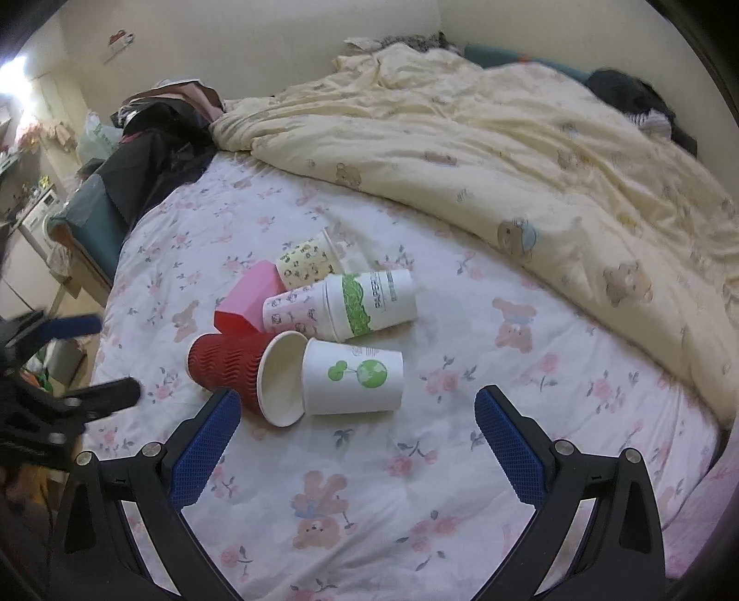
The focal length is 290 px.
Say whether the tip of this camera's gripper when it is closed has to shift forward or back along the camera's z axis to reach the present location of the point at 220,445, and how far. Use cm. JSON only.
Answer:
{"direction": "back", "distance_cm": 4.1}

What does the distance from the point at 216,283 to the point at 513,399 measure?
1.369 feet

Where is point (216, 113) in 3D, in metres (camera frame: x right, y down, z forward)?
(-0.592, -0.814, 0.881)

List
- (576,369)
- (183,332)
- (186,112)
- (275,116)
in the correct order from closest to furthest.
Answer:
(576,369) < (183,332) < (275,116) < (186,112)

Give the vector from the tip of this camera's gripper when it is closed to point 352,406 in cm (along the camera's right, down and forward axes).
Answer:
(-0.5, 4.6, 9.8)

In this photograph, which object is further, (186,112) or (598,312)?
(186,112)

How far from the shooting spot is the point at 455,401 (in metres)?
0.246

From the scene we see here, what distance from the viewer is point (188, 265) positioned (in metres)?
0.433

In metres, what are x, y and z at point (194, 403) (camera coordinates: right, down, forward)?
(-0.192, 0.114, 0.283)

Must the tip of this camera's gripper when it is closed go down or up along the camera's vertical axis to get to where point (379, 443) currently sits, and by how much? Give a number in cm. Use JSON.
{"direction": "down", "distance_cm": 8.7}

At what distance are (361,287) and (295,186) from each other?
0.356 metres

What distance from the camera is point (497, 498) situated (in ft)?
0.590

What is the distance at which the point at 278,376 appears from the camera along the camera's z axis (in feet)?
0.804

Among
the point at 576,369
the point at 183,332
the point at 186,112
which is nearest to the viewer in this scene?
the point at 576,369

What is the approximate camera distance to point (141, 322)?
1.215 ft

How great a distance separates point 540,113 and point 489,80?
9.83 inches

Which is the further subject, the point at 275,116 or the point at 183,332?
the point at 275,116

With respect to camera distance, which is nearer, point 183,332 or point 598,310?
point 598,310

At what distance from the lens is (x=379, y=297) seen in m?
0.272

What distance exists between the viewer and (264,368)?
0.714 feet

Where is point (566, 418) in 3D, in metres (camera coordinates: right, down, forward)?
(0.197, 0.105, 0.199)

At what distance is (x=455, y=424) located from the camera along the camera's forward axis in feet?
0.768

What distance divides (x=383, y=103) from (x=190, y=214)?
550 millimetres

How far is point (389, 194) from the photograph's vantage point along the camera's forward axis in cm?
40.8

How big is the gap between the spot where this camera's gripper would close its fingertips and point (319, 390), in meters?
0.104

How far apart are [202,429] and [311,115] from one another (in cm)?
73.1

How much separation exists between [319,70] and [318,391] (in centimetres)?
155.1
